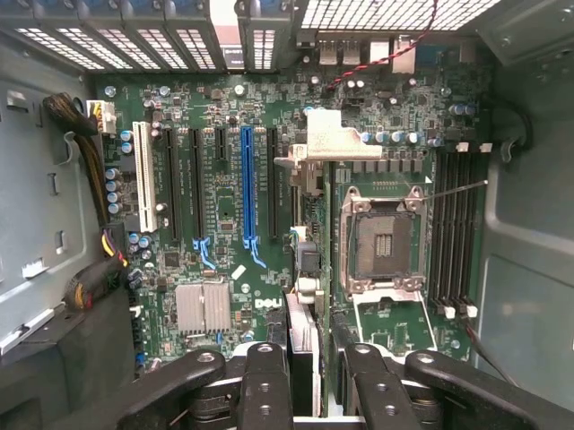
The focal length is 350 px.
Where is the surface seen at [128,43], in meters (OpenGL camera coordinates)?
(-0.091, 0.102, -0.202)

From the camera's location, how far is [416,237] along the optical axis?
0.310 metres

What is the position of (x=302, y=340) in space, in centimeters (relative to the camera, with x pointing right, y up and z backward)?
(0.6, -4.4, -12.8)

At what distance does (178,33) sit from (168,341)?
0.802 ft

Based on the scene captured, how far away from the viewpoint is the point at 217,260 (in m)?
0.301

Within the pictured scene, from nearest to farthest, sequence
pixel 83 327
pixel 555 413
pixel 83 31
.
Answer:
pixel 555 413
pixel 83 31
pixel 83 327

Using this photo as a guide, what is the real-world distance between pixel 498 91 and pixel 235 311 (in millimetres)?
290

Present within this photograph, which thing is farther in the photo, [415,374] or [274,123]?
[274,123]

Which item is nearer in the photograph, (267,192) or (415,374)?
(415,374)

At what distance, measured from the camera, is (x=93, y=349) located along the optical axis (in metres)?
0.220

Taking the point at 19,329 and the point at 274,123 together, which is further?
the point at 274,123

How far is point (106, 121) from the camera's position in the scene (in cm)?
25.8

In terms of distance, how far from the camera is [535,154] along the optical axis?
10.15 inches

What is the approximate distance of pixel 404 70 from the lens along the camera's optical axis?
259 mm

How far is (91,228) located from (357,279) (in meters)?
0.221

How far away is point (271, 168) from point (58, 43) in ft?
0.522

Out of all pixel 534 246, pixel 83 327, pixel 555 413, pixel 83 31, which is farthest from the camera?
pixel 534 246

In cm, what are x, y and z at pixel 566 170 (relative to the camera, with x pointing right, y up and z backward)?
(18.7, 3.3, -23.2)

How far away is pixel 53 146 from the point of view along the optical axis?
22.7cm

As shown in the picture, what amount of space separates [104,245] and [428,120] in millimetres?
277

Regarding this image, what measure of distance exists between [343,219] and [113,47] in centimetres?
20.6

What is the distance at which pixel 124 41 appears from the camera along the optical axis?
0.199 metres

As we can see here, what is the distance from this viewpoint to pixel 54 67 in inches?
8.97
